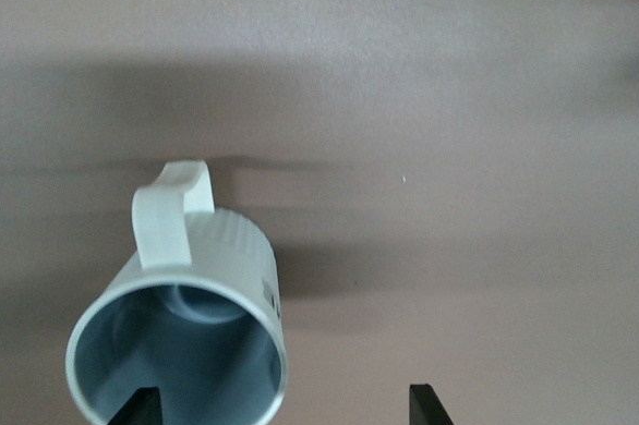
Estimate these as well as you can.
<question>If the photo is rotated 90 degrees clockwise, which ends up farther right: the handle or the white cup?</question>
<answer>the handle</answer>
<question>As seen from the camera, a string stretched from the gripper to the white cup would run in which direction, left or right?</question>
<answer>left</answer>
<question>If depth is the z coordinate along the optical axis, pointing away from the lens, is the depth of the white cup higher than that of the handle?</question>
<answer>yes</answer>
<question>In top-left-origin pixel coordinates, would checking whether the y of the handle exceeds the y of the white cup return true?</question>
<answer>no</answer>
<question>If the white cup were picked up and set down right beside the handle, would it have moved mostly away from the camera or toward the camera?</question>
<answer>toward the camera</answer>
